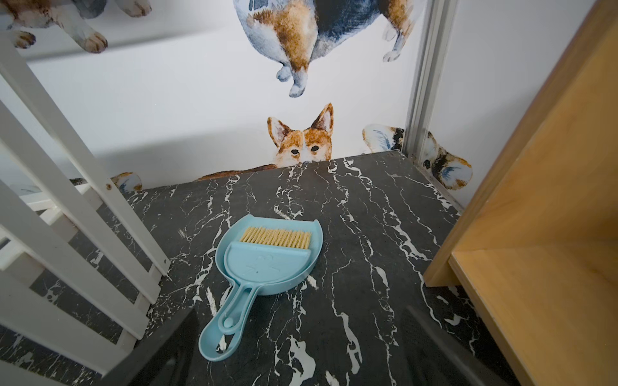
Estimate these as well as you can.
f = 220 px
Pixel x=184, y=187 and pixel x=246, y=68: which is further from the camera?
pixel x=184, y=187
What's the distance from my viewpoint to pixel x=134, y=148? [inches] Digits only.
19
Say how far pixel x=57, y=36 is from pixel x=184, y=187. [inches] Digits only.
12
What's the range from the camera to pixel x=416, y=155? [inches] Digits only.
19
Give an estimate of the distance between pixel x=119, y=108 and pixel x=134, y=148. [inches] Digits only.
3
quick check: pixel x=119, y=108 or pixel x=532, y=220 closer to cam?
pixel x=532, y=220
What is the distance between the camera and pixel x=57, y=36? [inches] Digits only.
14
